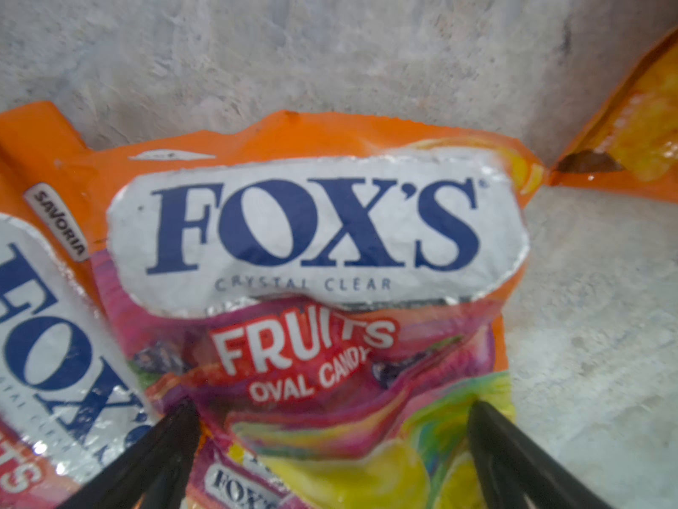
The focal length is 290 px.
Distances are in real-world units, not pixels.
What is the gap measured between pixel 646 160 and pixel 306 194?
100 mm

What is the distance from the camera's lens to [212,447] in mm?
84

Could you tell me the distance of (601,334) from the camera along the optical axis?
115mm

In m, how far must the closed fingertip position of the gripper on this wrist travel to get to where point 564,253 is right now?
0.10

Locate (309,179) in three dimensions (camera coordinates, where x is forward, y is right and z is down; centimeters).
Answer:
(6.4, -0.7, -1.6)

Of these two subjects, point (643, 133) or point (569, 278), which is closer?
point (643, 133)

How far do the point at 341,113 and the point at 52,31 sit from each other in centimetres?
9.2

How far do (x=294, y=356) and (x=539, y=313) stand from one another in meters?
0.10

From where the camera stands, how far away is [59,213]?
0.08 meters

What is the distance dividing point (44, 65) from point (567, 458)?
245 mm

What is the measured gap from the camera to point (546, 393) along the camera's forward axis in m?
0.12

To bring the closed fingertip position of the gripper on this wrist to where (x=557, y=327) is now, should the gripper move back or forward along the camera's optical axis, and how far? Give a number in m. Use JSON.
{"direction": "forward", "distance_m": 0.019}

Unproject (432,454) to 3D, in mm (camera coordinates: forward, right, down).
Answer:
(87, 29, 57)

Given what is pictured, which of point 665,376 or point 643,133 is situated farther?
point 665,376

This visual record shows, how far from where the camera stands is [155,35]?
0.288 ft

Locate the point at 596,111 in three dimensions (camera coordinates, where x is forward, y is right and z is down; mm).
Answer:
(96, 86, -45)

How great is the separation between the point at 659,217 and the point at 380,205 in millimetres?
114

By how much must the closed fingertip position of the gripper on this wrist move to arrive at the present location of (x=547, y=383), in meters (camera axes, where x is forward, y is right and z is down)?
(0.025, 0.089, 0.000)

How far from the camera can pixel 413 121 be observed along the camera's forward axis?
9.5 cm

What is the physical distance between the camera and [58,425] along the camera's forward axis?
0.271ft

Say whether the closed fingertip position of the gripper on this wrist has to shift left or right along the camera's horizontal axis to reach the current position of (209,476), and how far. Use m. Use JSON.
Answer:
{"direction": "left", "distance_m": 0.037}

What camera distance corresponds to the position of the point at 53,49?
88mm

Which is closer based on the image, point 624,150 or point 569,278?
point 624,150

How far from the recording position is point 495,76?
0.09 metres

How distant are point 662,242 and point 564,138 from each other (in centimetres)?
5.5
